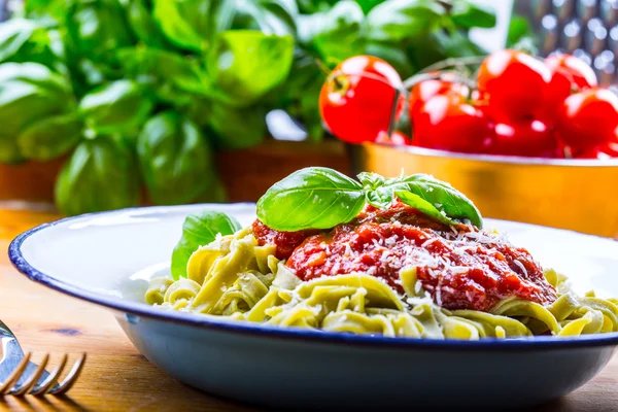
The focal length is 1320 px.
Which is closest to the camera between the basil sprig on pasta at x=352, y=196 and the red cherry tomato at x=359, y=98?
The basil sprig on pasta.
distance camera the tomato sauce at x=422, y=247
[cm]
47.6 centimeters.
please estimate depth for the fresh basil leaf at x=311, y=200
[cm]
48.8 centimeters.
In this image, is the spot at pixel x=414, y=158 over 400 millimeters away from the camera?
Yes.
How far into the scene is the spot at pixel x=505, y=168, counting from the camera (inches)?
26.6 inches.
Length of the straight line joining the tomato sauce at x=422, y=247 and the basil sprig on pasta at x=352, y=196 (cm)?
3.7 centimeters.
